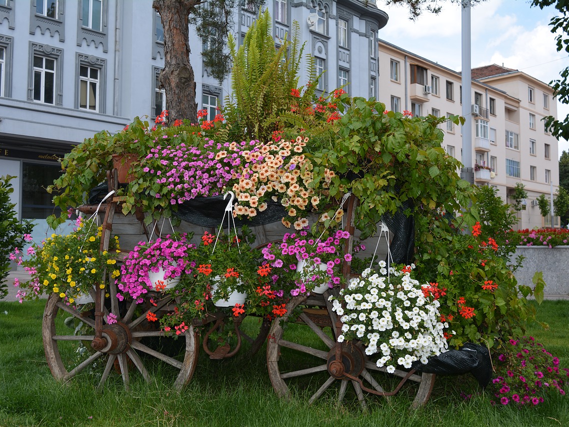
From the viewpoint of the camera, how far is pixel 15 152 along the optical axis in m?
16.7

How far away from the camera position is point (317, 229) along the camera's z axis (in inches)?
136

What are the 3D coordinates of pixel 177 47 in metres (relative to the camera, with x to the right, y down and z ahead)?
(-1.14, -1.78, 6.19)

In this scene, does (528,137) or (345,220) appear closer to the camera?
(345,220)

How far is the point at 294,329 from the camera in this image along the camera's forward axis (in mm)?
6762

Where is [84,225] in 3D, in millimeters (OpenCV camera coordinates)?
(-1407, 85, 4085)

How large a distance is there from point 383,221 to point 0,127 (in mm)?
15043

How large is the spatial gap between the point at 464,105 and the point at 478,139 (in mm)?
34721

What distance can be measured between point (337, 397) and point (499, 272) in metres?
1.27

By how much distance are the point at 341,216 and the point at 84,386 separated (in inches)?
80.9

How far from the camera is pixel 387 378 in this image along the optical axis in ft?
13.5

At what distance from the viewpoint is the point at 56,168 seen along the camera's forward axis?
17.9 metres

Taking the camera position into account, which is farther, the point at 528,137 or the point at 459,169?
the point at 528,137

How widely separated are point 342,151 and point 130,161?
60.1 inches

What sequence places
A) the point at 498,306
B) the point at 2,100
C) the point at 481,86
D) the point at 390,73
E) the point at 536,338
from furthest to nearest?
1. the point at 481,86
2. the point at 390,73
3. the point at 2,100
4. the point at 536,338
5. the point at 498,306

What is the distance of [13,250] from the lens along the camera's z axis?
7795 millimetres

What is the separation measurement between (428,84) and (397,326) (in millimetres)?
37799

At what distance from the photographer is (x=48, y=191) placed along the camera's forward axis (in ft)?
14.0

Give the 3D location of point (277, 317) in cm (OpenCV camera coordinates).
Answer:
(-4, 65, 361)

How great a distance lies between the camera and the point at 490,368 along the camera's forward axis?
340 centimetres

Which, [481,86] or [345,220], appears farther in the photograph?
[481,86]

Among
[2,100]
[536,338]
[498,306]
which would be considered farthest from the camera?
[2,100]

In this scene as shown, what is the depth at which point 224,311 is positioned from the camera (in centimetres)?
379
